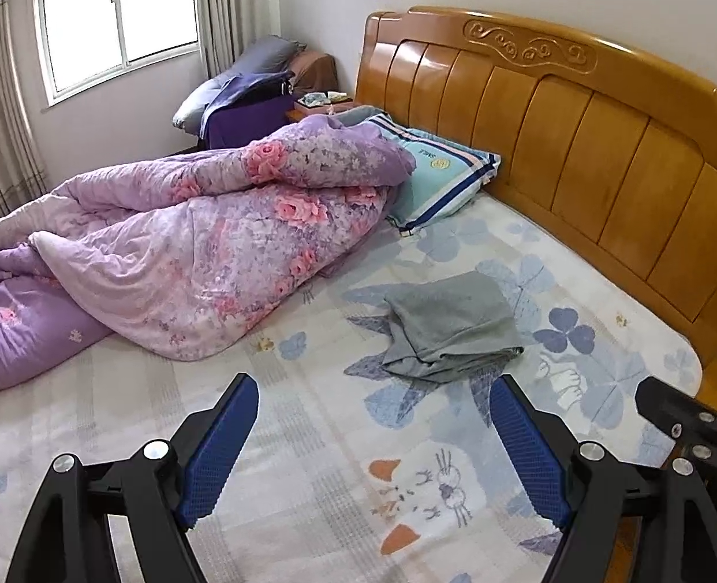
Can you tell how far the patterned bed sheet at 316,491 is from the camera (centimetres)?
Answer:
47.5
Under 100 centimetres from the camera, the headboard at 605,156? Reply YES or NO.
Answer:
YES
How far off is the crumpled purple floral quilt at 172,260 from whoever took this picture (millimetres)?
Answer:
699
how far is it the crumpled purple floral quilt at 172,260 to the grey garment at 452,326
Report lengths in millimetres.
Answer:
603
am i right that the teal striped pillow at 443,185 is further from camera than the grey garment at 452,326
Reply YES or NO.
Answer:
YES
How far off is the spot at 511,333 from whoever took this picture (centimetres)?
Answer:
62.7
